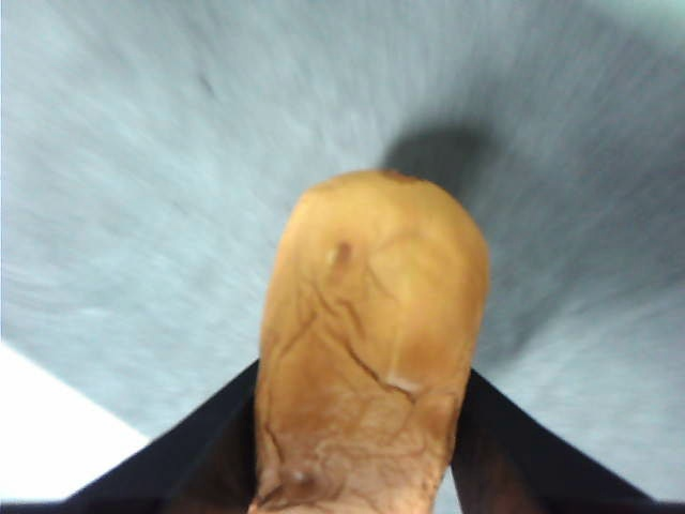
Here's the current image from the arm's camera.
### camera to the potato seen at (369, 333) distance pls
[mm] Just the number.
91

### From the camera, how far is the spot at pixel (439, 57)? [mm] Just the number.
133

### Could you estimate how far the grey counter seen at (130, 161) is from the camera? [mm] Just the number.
170

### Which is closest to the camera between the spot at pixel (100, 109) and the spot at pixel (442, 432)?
spot at pixel (442, 432)

